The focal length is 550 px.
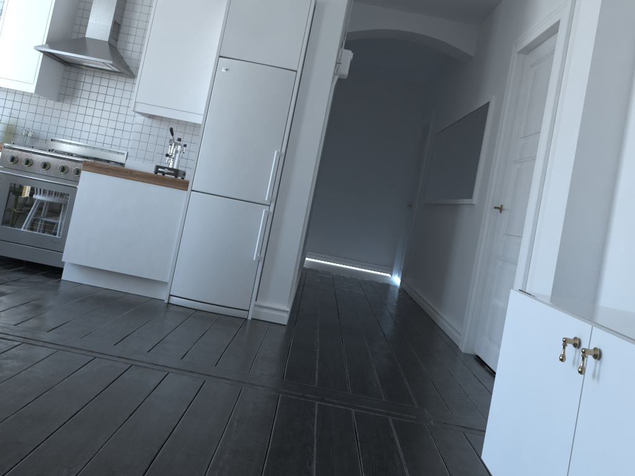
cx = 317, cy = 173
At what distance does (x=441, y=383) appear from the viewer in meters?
3.20

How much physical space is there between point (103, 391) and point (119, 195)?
1963mm

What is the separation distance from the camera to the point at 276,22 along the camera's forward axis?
398 centimetres

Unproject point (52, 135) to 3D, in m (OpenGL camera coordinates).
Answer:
(-2.33, 0.33, -4.79)

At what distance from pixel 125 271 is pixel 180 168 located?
1.06m

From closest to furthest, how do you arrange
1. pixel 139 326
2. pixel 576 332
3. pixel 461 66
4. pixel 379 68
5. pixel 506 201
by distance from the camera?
pixel 576 332 < pixel 139 326 < pixel 506 201 < pixel 461 66 < pixel 379 68

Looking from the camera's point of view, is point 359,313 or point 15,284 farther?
point 359,313

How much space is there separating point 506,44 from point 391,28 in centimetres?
152

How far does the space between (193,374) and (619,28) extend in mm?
2556

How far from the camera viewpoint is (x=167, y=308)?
3716 mm

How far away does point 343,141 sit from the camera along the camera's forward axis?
8.83 meters

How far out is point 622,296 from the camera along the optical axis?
2256mm

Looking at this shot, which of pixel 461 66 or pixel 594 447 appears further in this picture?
pixel 461 66

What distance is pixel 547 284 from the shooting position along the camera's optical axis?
252 cm

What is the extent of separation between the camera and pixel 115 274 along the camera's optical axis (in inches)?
156

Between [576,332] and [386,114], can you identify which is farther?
[386,114]

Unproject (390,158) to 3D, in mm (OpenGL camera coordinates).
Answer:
(1185, 225, -8809)

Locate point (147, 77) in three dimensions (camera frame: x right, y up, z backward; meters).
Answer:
(-1.33, 0.75, -4.28)

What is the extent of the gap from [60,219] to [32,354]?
1867mm

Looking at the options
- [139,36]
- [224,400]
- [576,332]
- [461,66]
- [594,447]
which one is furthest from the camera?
[461,66]

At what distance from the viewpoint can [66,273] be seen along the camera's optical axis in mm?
3960

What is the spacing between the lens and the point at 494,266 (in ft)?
13.3

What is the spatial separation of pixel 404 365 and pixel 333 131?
5.72 meters
